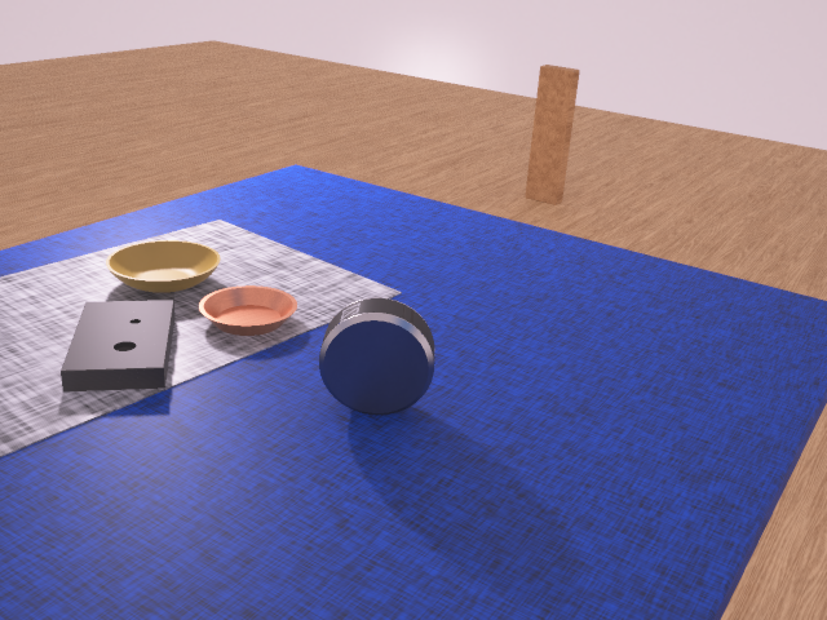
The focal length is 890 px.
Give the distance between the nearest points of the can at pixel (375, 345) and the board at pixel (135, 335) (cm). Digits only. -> 12.2
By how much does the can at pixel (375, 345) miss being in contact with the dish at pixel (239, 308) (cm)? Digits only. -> 10.1
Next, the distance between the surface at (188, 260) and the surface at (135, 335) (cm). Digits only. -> 18.8
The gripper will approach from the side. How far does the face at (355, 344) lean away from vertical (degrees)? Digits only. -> 0
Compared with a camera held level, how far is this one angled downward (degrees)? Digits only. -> 25
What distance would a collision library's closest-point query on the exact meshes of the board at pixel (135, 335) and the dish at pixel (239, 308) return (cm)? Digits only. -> 2.2
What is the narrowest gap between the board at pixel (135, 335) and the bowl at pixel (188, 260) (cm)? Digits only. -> 3.0
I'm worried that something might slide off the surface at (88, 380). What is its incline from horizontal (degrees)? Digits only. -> 90
